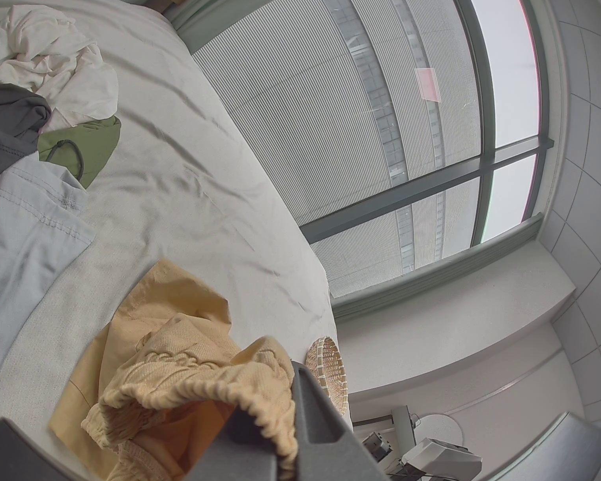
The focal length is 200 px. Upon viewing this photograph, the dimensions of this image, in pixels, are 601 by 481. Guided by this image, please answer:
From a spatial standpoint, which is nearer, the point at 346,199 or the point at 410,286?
the point at 346,199

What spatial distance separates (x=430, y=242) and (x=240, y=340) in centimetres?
188.6

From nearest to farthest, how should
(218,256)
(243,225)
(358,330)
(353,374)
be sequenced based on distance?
(218,256) < (243,225) < (353,374) < (358,330)

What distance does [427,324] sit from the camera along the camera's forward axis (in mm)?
1735

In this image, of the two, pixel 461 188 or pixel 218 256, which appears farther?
pixel 461 188

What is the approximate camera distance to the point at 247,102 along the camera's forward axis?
3.359 ft

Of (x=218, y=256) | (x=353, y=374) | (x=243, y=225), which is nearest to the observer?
(x=218, y=256)

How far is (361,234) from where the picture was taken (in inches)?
62.53

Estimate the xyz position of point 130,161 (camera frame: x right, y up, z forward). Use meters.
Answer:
(-0.277, 0.138, 0.260)

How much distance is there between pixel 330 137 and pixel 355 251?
2.994 ft

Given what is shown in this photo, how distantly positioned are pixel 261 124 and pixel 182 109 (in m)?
0.712

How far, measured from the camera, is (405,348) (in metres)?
1.679

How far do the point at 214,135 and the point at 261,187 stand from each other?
339mm

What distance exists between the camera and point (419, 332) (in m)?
1.720

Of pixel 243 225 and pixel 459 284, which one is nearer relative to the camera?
pixel 243 225

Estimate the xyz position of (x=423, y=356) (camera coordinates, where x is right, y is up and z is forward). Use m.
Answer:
(1.162, -1.038, 1.558)

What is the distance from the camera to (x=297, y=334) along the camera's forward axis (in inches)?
25.35

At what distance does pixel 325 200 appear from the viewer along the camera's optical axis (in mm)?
1504

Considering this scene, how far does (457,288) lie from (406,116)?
172.6 centimetres

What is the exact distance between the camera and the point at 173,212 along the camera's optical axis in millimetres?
327

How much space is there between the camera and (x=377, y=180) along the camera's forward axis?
4.708 feet

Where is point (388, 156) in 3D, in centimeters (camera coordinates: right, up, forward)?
(61.1, 58.6, 132.2)

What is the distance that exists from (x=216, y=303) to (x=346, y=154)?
4.202 ft
